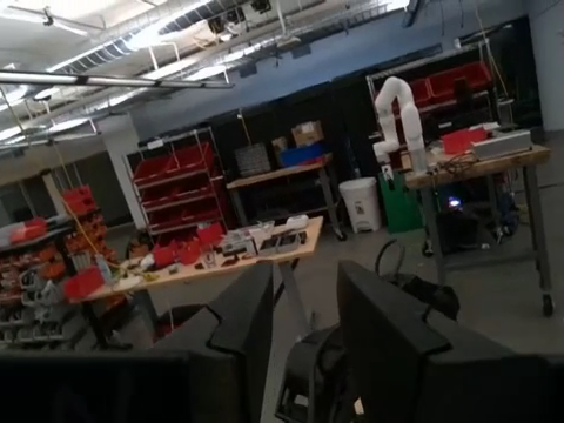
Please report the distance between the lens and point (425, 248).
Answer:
Around 422 cm
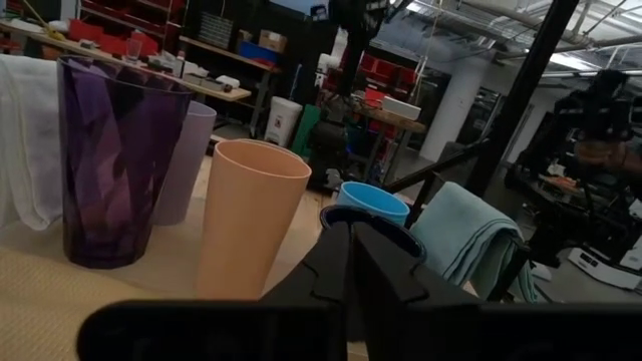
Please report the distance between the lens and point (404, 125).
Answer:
Around 268 cm
